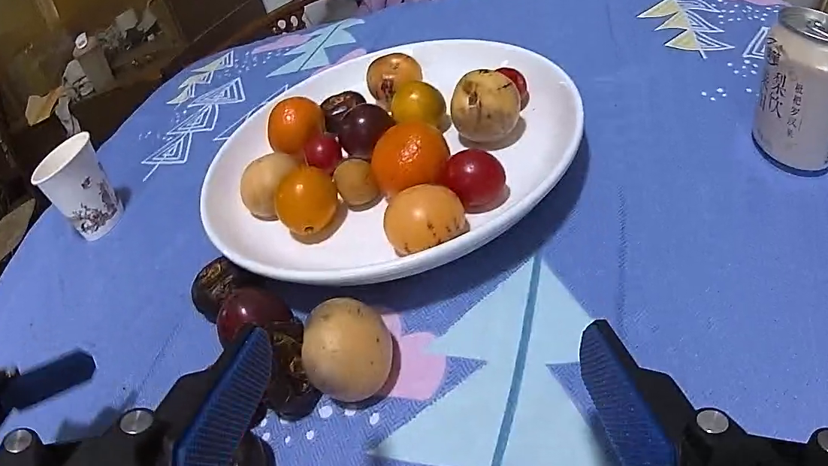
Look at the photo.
In this image, which is closer: the tan fruit at (348,350) or the white plate at (545,83)? Answer: the tan fruit
Which is more close to camera, the paper cup at (80,181) or the drink can at (805,91)? Answer: the drink can
If I drew a straight line from the drink can at (805,91) to the tan fruit at (348,350), how long would it be (meters)? A rough figure will do. Answer: 0.27 m
Tell me how wide the tan fruit at (348,350) is. Measure in meters. A rough figure will do. Answer: 0.04 m
